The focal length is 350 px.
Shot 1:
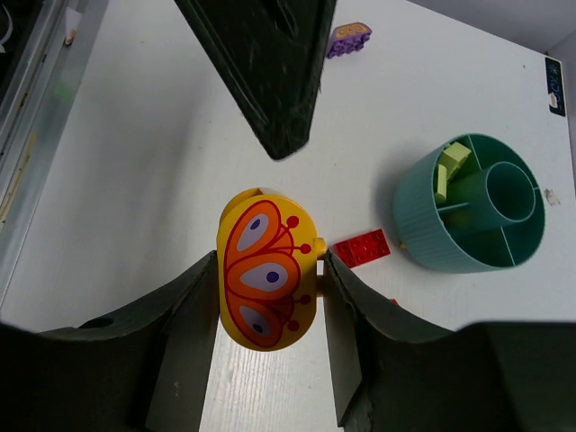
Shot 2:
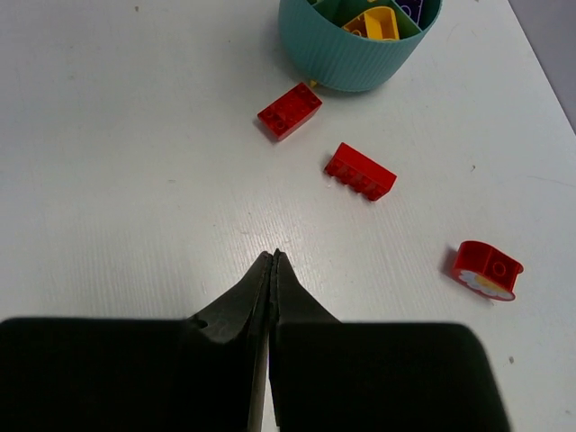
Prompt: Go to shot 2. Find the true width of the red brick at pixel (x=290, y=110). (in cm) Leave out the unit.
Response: 3

